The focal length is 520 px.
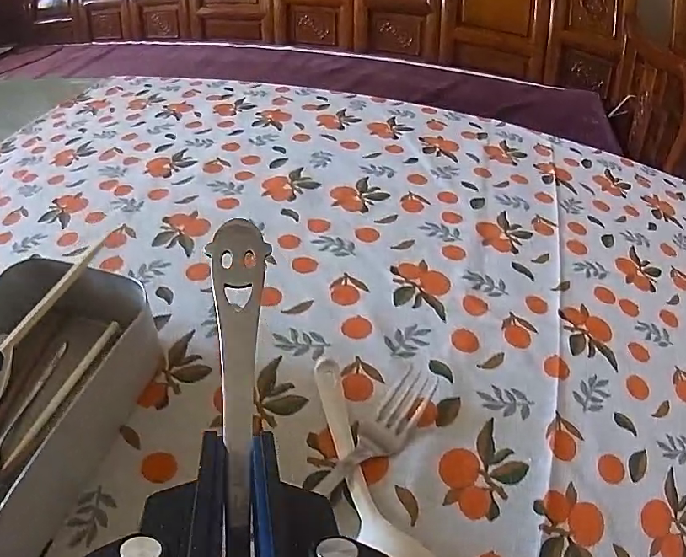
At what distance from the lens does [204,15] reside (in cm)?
133.3

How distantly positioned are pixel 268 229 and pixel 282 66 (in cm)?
82.8

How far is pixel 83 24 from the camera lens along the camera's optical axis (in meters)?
1.447

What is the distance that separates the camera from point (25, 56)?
4.559 ft

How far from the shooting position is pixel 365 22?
1227 mm

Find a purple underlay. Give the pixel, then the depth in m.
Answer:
(324, 66), 1.133 m

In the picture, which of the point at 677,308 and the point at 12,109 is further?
the point at 12,109

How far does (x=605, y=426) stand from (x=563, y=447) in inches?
1.57

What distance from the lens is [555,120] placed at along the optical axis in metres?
0.972

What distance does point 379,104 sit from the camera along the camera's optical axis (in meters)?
0.673

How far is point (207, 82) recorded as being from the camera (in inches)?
29.07

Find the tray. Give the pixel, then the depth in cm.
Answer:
(105,394), 25.8 cm

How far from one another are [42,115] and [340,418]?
67.1 centimetres

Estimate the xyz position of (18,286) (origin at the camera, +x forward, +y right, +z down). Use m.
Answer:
(0.314, -0.225, 0.002)

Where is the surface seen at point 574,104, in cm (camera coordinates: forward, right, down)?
(104.3, 53.3, -38.9)

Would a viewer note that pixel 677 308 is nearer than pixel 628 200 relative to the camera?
Yes

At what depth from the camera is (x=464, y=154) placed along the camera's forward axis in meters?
0.573

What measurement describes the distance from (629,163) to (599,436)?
46.2 centimetres

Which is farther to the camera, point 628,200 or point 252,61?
point 252,61

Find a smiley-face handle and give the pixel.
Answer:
(238, 302)
